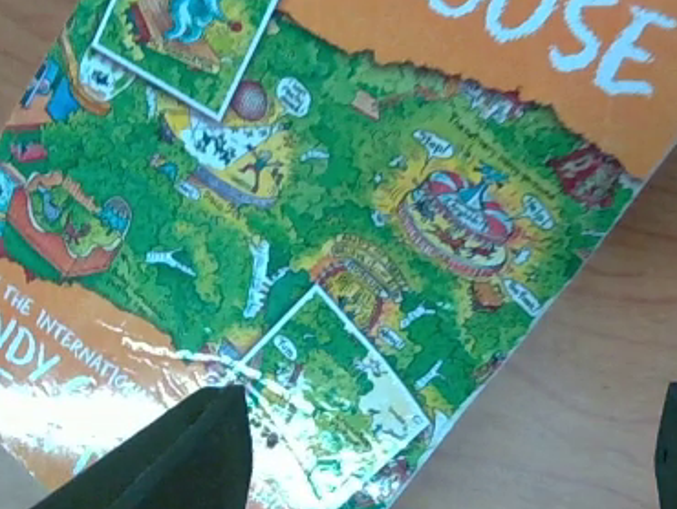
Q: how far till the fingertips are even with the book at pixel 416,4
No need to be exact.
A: 8 centimetres
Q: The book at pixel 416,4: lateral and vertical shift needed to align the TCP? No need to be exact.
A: left: 1 centimetre and up: 4 centimetres
